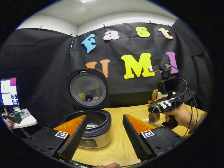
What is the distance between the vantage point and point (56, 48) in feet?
2.320

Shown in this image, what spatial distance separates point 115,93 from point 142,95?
0.976ft

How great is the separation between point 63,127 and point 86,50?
107.7 centimetres

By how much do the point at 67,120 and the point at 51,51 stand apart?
3.313ft

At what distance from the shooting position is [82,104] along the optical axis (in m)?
0.361

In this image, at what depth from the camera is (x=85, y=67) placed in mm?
884

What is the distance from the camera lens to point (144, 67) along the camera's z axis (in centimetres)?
71.4

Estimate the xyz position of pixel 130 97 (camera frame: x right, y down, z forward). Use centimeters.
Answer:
(20.0, 16.6, 77.0)

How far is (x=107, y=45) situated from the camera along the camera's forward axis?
0.837m

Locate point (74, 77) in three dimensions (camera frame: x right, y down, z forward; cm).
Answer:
(-17.3, -3.3, 31.4)

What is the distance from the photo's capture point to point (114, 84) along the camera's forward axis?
79.5 cm

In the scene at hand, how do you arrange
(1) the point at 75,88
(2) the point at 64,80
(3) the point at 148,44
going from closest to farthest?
1. (1) the point at 75,88
2. (3) the point at 148,44
3. (2) the point at 64,80

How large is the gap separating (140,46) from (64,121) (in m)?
0.980

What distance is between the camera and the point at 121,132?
322 millimetres

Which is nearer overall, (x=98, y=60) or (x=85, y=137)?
(x=85, y=137)

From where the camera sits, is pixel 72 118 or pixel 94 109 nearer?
pixel 72 118

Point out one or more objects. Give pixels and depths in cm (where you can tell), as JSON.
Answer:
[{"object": "small white desk", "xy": [25, 119]}, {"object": "lit monitor", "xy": [6, 92]}, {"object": "rice cooker", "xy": [90, 123], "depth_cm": 33.0}]

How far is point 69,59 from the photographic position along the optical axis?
0.903 m
